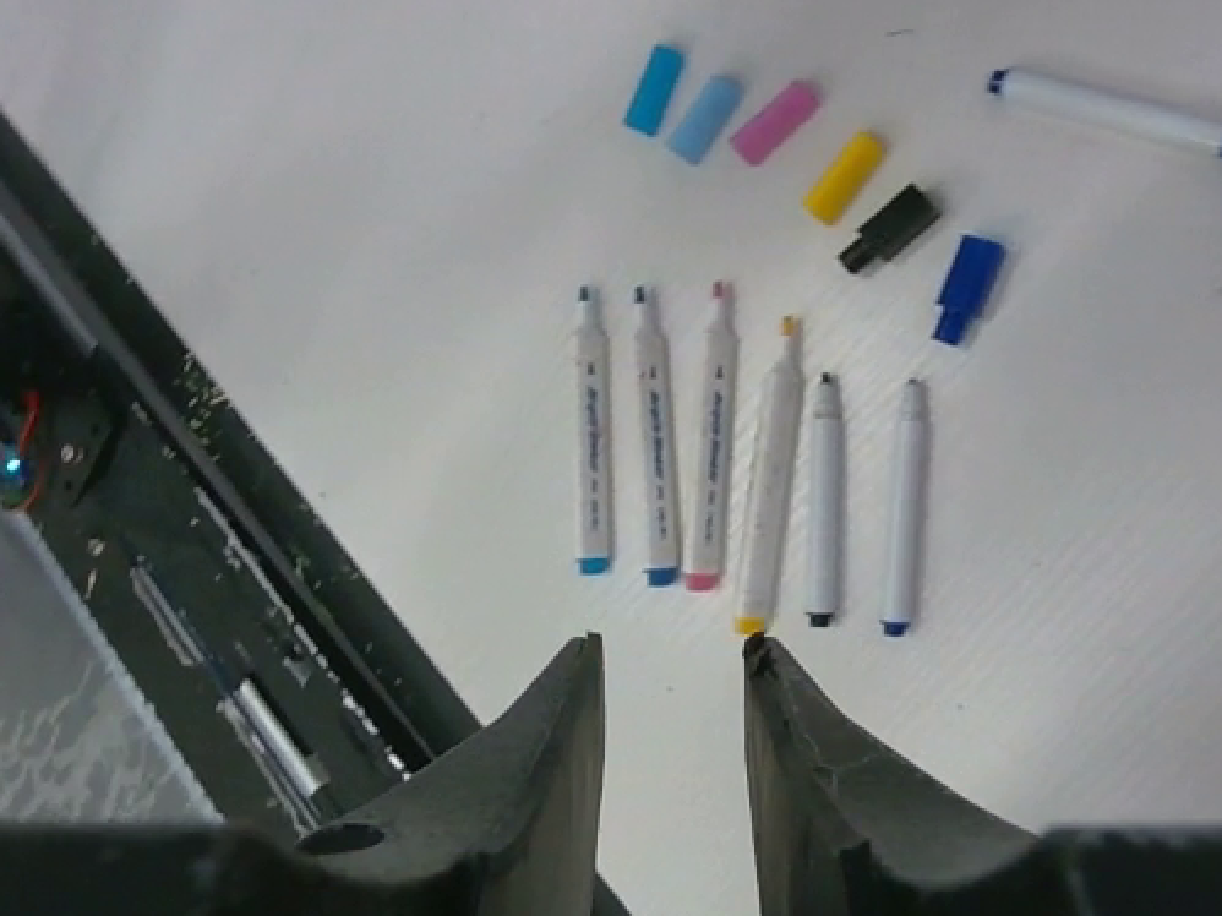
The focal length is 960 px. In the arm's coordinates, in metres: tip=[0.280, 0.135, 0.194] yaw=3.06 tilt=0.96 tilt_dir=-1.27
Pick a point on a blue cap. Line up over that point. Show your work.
Blue cap: at (970, 280)
Spot straight below the gripper: (941, 579)
Error right in the picture ≈ 0.011 m
Error up in the picture ≈ 0.093 m
Picture right, in the arm's axes = (cos(yaw), sin(yaw)) = (cos(3.06), sin(3.06)) = (-0.997, 0.082)
Picture up, in the arm's axes = (-sin(yaw), cos(yaw)) = (-0.082, -0.997)
Move = error right × picture right + error up × picture up = 0.011 × (-0.997, 0.082) + 0.093 × (-0.082, -0.997) = (-0.019, -0.092) m
Target = tip + move = (0.280, 0.135) + (-0.019, -0.092) = (0.261, 0.043) m
Length of the move = √((-0.019)² + (-0.092)²) = 0.094 m
Already lined up (within 0.02 m)? 0.094 ≥ 0.02, so no
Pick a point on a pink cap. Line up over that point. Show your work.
Pink cap: at (765, 133)
Spot straight below the gripper: (941, 579)
Error right in the picture ≈ -0.059 m
Error up in the picture ≈ 0.153 m
Picture right, in the arm's axes = (cos(yaw), sin(yaw)) = (cos(3.06), sin(3.06)) = (-0.997, 0.082)
Picture up, in the arm's axes = (-sin(yaw), cos(yaw)) = (-0.082, -0.997)
Move = error right × picture right + error up × picture up = -0.059 × (-0.997, 0.082) + 0.153 × (-0.082, -0.997) = (0.046, -0.157) m
Target = tip + move = (0.280, 0.135) + (0.046, -0.157) = (0.326, -0.022) m
Length of the move = √(0.046² + (-0.157)²) = 0.164 m
Already lined up (within 0.02 m)? 0.164 ≥ 0.02, so no
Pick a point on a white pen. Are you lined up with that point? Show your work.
White pen: at (704, 544)
Spot straight below the gripper: (941, 579)
Error right in the picture ≈ -0.083 m
Error up in the picture ≈ 0.010 m
Picture right, in the arm's axes = (cos(yaw), sin(yaw)) = (cos(3.06), sin(3.06)) = (-0.997, 0.082)
Picture up, in the arm's axes = (-sin(yaw), cos(yaw)) = (-0.082, -0.997)
Move = error right × picture right + error up × picture up = -0.083 × (-0.997, 0.082) + 0.010 × (-0.082, -0.997) = (0.082, -0.017) m
Target = tip + move = (0.280, 0.135) + (0.082, -0.017) = (0.362, 0.118) m
Length of the move = √(0.082² + (-0.017)²) = 0.084 m
Lined up (within 0.02 m)? 0.084 ≥ 0.02, so no
